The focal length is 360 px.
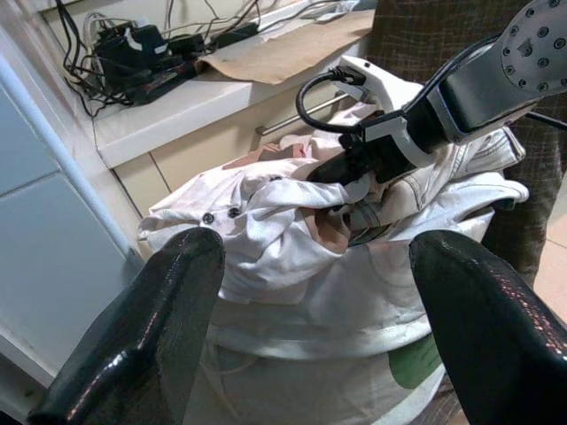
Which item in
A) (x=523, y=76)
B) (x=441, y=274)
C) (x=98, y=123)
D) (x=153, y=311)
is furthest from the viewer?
(x=98, y=123)

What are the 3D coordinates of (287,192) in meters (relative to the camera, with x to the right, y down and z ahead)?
(0.001, -0.017, 0.311)

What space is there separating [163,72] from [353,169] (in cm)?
62.6

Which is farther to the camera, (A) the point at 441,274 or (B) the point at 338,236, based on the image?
(B) the point at 338,236

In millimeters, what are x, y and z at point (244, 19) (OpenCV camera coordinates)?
(-112, -527, 1002)

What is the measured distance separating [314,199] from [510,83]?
159mm

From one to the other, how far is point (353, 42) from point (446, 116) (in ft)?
1.675

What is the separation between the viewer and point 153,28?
843 mm

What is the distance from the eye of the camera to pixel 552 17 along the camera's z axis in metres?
0.200

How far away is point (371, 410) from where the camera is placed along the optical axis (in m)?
0.406

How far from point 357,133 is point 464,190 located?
164 millimetres

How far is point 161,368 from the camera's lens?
0.200ft

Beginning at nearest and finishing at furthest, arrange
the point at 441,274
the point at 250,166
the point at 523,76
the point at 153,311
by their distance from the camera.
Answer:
the point at 153,311 < the point at 441,274 < the point at 523,76 < the point at 250,166

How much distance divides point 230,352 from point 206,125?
39.3 cm

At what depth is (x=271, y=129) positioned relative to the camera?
0.684 metres

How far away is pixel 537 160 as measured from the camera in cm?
46.4

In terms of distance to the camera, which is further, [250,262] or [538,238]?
[538,238]

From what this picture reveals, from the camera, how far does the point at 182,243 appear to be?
84 mm

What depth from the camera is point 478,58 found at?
0.235 metres

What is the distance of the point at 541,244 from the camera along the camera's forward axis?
514 mm

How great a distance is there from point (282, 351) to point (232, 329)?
51 millimetres

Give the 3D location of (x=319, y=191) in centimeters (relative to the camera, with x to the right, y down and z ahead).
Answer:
(2.8, -1.8, 31.5)

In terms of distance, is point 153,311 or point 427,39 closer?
point 153,311
